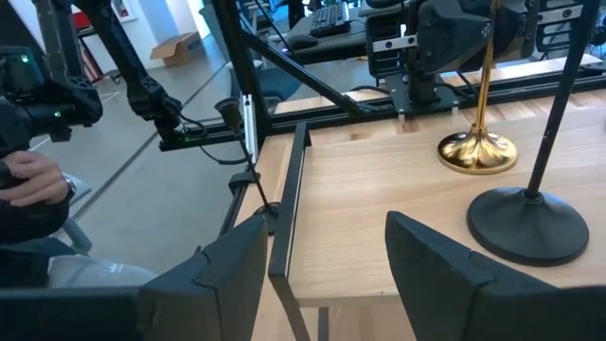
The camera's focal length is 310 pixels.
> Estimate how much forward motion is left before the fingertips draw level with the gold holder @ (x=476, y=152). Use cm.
Something like 16.7 cm.
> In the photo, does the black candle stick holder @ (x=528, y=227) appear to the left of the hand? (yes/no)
No.
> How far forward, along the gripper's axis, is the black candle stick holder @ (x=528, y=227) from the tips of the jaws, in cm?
Around 7.6 cm forward.
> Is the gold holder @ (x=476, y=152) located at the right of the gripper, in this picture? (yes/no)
Yes.
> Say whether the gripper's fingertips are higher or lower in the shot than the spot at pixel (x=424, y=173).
In the shot, the gripper's fingertips appear lower than the spot at pixel (x=424, y=173).
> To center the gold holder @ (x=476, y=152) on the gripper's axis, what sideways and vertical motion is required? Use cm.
Go 14.7 cm right and 2.3 cm down.
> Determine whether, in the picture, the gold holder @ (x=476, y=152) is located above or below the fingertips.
In the picture, the gold holder @ (x=476, y=152) is above the fingertips.
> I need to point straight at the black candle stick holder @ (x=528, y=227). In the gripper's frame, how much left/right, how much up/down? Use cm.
Move 13.7 cm right and 4.7 cm down.
